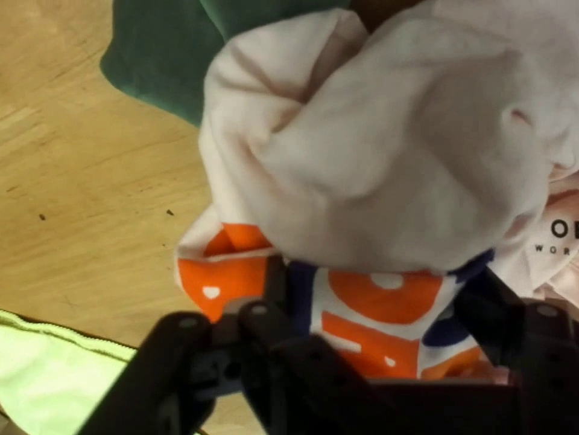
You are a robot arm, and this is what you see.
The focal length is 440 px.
Need depth of the point at [303, 62] from the camera. Use centimetres. Approximately 15.8 cm.
Need depth of the point at [261, 98] from the camera. Use centimetres. Approximately 15.4 cm.
Need depth of the point at [436, 145] from the camera. Use centimetres. Approximately 13.9 cm.
Need depth of the point at [374, 58] from the camera. Use centimetres. Approximately 14.4 cm.
Need depth of the point at [535, 344] from the camera. Use centimetres. Approximately 9.9 cm.
Need depth of the point at [401, 132] from the camera. Use centimetres. Approximately 14.3 cm.
How far away does the point at [90, 200] sit from the point where this was shot, in centimetres? Approximately 27.4 cm.
How far does the point at [436, 145] sit from the point at [535, 344], in centimetres? Approximately 6.5 cm.
